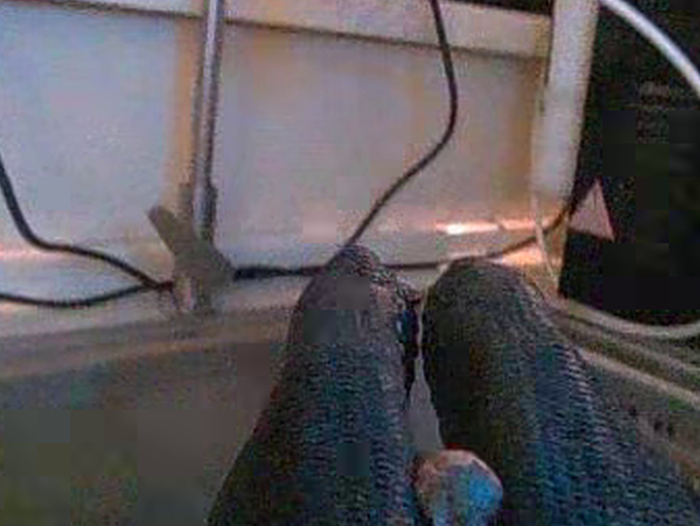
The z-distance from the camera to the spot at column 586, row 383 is 2.8 inches.
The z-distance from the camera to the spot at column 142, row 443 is 21.2 inches.
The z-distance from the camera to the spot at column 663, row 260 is 25.2 inches.
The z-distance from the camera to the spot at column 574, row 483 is 2.5 inches.
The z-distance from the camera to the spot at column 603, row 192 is 26.7 inches.
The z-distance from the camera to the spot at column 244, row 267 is 26.3 inches.
